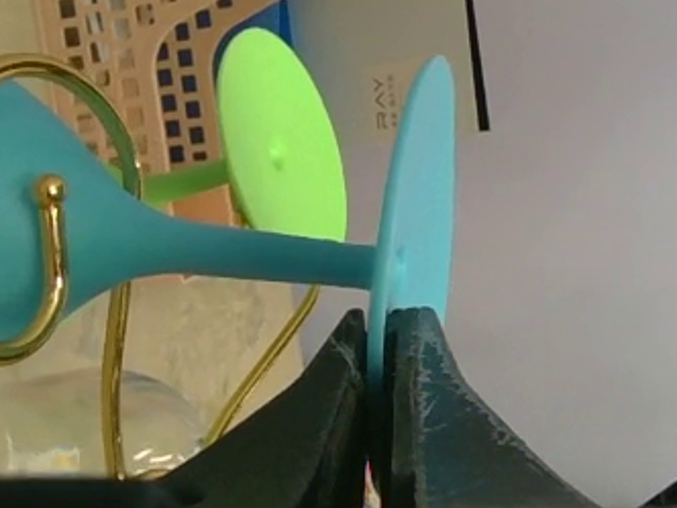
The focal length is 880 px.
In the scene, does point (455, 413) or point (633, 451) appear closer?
point (455, 413)

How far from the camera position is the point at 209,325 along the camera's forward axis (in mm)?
850

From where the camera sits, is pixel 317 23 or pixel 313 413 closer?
pixel 313 413

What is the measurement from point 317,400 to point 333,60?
1.913 ft

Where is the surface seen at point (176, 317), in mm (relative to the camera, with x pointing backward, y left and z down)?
(-802, 139, 54)

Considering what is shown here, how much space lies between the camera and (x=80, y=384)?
0.65m

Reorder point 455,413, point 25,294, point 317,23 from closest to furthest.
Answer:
point 455,413
point 25,294
point 317,23

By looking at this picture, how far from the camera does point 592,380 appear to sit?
969 mm

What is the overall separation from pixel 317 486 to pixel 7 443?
1.919ft

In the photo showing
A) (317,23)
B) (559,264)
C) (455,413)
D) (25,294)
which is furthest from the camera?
(559,264)

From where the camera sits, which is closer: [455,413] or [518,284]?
[455,413]

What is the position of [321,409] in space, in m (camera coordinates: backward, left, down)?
(-0.102, 0.002, 0.017)

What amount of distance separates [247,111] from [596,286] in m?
0.77

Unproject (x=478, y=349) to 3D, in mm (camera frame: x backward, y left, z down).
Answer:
(-1013, -164, 109)

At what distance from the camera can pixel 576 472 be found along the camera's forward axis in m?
1.00

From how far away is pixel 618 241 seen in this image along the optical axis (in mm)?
923

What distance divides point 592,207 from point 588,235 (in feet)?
0.11

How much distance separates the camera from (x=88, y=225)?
0.16 meters

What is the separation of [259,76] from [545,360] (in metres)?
0.79

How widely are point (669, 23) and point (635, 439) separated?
457 mm

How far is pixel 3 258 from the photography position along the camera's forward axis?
0.489 feet

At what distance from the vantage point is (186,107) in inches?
27.86

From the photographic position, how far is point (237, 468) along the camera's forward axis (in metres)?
0.09
